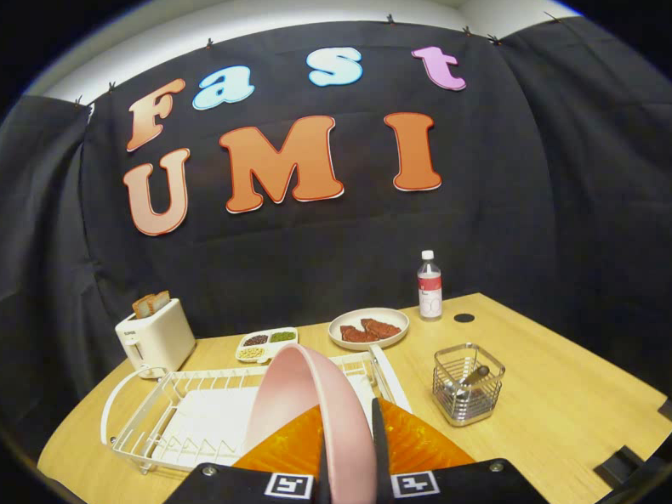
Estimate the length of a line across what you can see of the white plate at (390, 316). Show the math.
True size ≈ 19.8 cm
Edges: (329, 334), (408, 323)
Size in the image = √((408 − 329)² + (334 − 323)²) = 80 px
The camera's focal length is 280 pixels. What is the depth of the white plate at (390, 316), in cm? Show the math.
Distance from the camera = focal length × true size / size in the image = 280 × 19.8 / 80 = 69.3 cm
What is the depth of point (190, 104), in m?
0.628
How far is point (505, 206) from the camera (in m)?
0.801
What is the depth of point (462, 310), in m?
0.729
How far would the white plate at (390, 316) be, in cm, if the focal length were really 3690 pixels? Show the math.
Distance from the camera = focal length × true size / size in the image = 3690 × 19.8 / 80 = 913.3 cm
